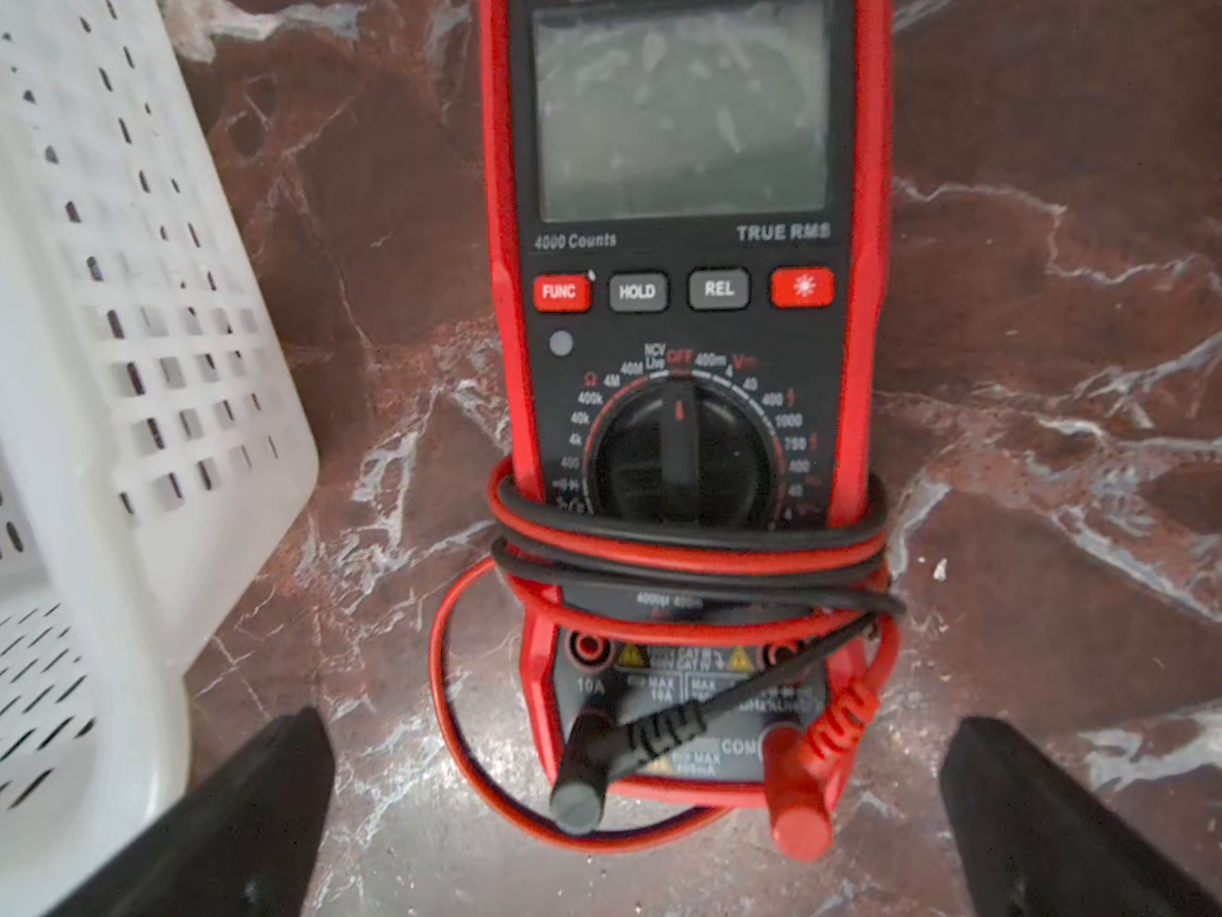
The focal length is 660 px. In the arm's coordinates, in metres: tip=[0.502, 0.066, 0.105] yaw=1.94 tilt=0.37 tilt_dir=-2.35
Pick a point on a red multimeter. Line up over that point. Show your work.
Red multimeter: at (689, 37)
Spot straight below the gripper: (660, 630)
Error right in the picture ≈ 0.002 m
Error up in the picture ≈ 0.104 m
Picture right, in the arm's axes = (cos(yaw), sin(yaw)) = (cos(1.94), sin(1.94)) = (-0.361, 0.933)
Picture up, in the arm's axes = (-sin(yaw), cos(yaw)) = (-0.933, -0.361)
Move = error right · picture right + error up · picture up = 0.002 · (-0.361, 0.933) + 0.104 · (-0.933, -0.361) = (-0.098, -0.036) m
Goal = tip + move = (0.502, 0.066) + (-0.098, -0.036) = (0.404, 0.030) m
Distance to move = √((-0.098)² + (-0.036)²) = 0.104 m
Already lined up (within 0.02 m)? 0.104 ≥ 0.02, so no
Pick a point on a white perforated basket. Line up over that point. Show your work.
White perforated basket: at (19, 452)
Spot straight below the gripper: (660, 630)
Error right in the picture ≈ -0.087 m
Error up in the picture ≈ 0.039 m
Picture right, in the arm's axes = (cos(yaw), sin(yaw)) = (cos(1.94), sin(1.94)) = (-0.361, 0.933)
Picture up, in the arm's axes = (-sin(yaw), cos(yaw)) = (-0.933, -0.361)
Move = error right · picture right + error up · picture up = -0.087 · (-0.361, 0.933) + 0.039 · (-0.933, -0.361) = (-0.005, -0.095) m
Goal = tip + move = (0.502, 0.066) + (-0.005, -0.095) = (0.497, -0.029) m
Distance to move = √((-0.005)² + (-0.095)²) = 0.095 m
Already lined up (within 0.02 m)? 0.095 ≥ 0.02, so no
